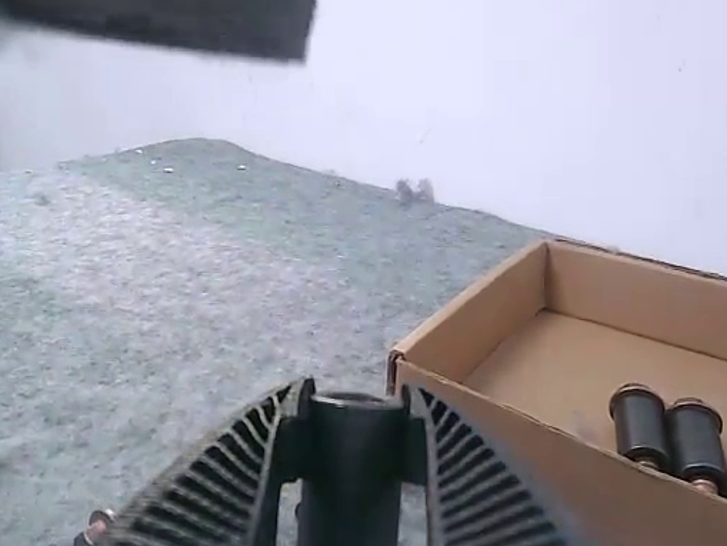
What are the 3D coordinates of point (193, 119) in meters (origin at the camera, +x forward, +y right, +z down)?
(0.744, -0.195, -0.177)

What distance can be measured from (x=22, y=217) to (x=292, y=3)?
11.88 inches

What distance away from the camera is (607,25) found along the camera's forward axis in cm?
42.8

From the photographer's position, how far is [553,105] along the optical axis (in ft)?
1.533

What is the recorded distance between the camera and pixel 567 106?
461mm

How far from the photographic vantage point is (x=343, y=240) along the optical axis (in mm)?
464

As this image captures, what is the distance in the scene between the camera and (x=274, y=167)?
0.629 m

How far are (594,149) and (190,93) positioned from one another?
0.467 metres

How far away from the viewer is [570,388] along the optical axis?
29.7cm

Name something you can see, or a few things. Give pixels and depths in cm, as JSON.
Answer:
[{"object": "sleeve", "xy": [349, 496], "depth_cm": 12.3}]

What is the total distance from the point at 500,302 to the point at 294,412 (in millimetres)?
215

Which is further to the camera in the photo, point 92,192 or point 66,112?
point 66,112

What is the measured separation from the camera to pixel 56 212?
49.8 cm

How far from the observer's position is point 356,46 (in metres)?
0.562

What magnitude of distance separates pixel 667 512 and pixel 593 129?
32.0 cm

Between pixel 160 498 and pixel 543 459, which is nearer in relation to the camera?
pixel 160 498

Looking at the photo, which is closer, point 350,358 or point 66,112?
point 350,358

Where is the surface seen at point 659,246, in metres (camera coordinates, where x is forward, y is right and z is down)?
(0.452, 0.208, -0.019)
